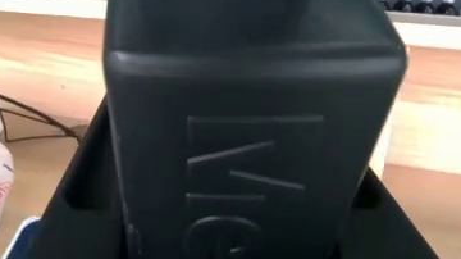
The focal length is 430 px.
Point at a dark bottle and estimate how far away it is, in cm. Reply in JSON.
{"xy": [237, 80], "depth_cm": 4.9}
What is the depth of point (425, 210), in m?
0.40
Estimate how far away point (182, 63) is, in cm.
4.8
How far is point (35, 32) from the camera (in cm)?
56.8
